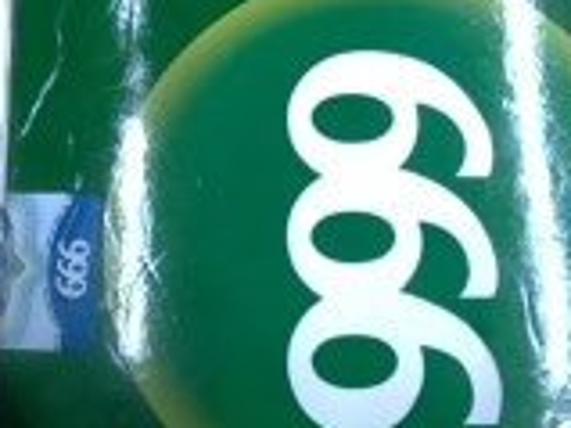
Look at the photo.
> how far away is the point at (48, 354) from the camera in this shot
About 7.5 centimetres.
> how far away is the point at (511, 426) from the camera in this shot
About 7.4 centimetres.
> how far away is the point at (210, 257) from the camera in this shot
About 7.7 centimetres.
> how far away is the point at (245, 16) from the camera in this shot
About 8.0 centimetres.
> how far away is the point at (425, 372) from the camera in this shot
About 7.5 centimetres.
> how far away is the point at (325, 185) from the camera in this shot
About 7.8 centimetres.
